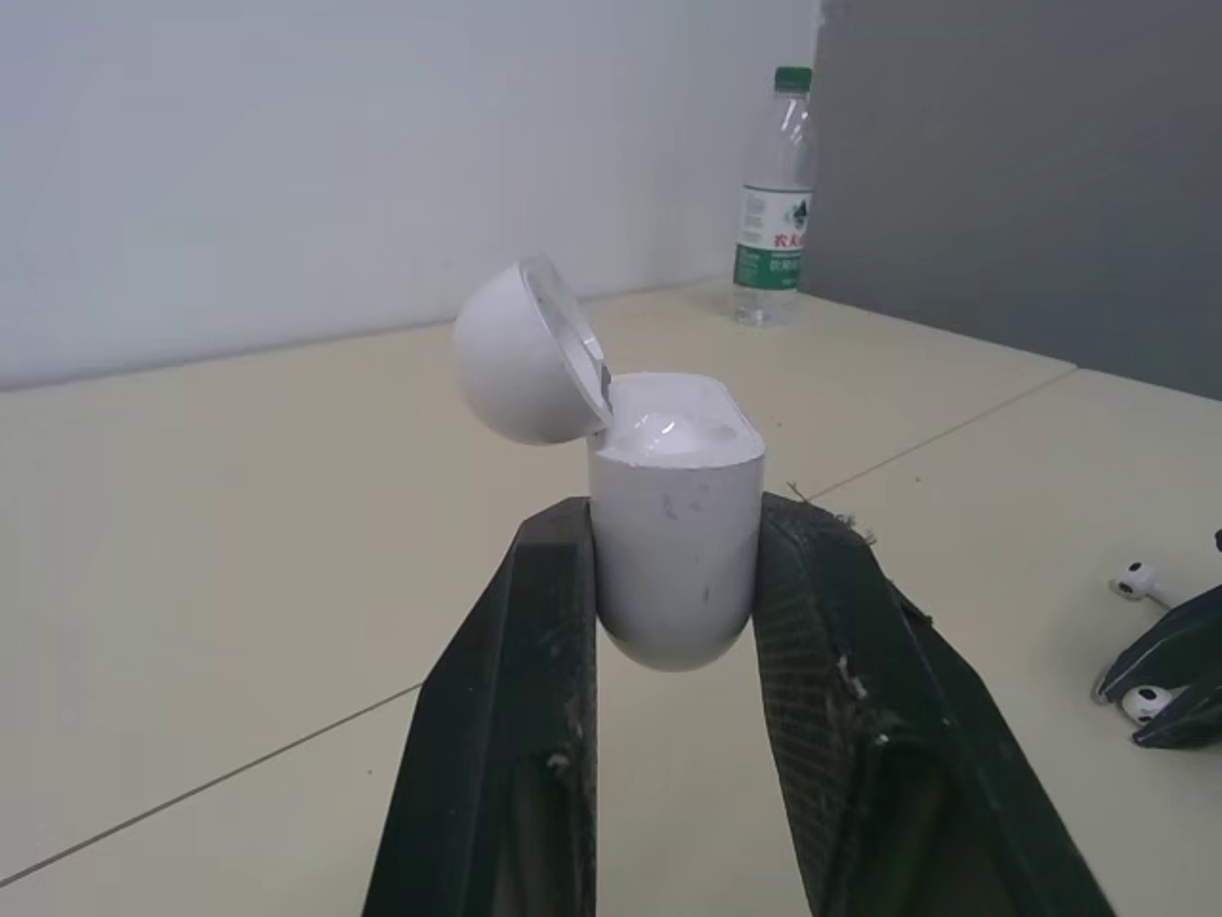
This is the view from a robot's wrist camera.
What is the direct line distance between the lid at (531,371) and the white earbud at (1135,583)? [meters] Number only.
0.348
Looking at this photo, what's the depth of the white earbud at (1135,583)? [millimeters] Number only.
324
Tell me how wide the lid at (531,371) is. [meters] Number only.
0.016
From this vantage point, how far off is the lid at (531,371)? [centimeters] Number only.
7.8
